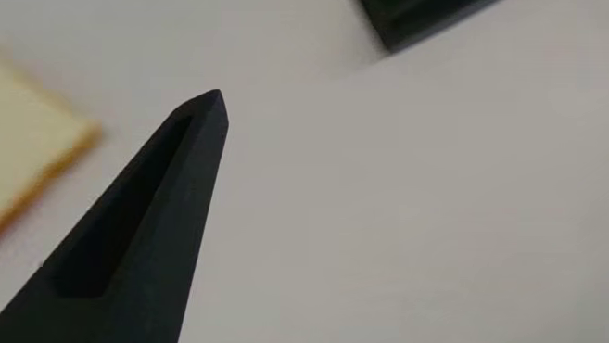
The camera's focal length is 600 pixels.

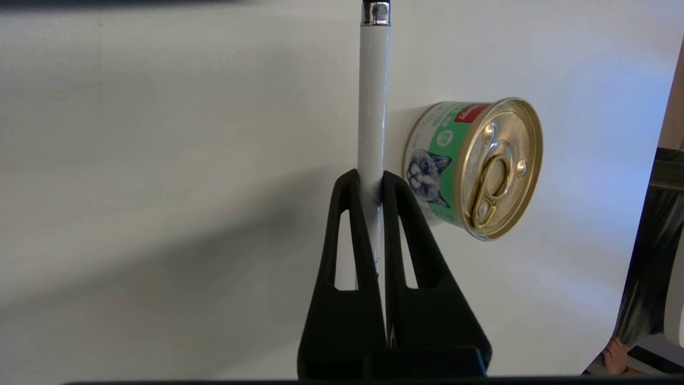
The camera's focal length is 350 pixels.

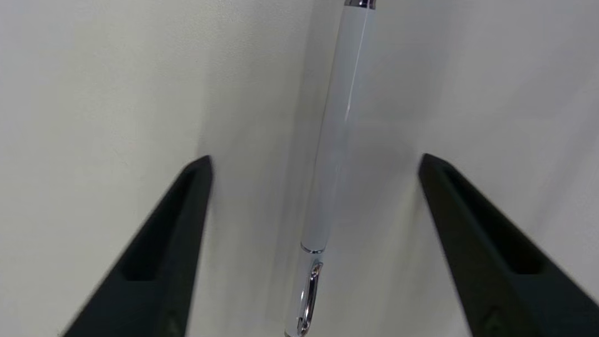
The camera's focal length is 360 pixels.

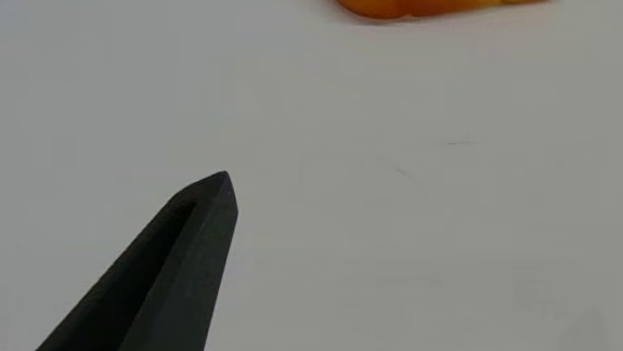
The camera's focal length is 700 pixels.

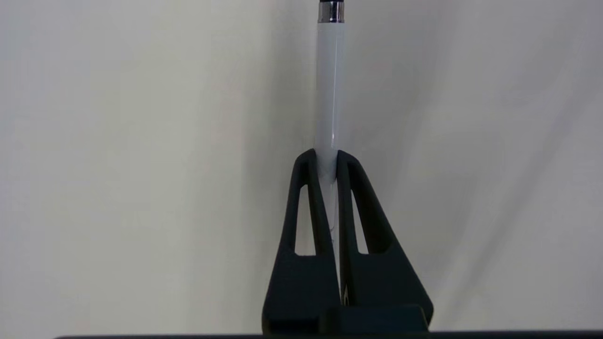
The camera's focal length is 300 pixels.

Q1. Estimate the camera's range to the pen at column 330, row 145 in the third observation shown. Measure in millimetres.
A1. around 122 mm

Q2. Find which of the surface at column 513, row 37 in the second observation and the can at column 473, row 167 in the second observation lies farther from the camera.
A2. the surface at column 513, row 37 in the second observation

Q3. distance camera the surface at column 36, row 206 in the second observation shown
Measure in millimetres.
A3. around 95 mm

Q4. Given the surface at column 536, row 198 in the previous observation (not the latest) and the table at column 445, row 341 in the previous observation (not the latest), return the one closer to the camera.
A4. the table at column 445, row 341 in the previous observation (not the latest)

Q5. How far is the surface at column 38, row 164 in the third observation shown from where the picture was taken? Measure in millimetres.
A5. around 125 mm

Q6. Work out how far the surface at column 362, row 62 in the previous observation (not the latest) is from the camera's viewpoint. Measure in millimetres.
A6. around 385 mm

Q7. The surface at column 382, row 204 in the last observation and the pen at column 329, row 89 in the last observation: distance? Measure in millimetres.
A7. around 61 mm

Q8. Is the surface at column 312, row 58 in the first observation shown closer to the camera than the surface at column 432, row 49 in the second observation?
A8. nope

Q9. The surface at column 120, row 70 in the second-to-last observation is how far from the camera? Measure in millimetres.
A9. around 391 mm

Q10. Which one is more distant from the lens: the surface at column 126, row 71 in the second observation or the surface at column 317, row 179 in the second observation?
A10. the surface at column 317, row 179 in the second observation

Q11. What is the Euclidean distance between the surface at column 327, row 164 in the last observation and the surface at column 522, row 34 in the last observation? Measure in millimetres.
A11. around 88 mm

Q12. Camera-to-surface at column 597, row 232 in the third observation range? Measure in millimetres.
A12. around 139 mm

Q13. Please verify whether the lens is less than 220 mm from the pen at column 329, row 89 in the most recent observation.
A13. yep

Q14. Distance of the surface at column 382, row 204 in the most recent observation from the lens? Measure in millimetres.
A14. around 143 mm

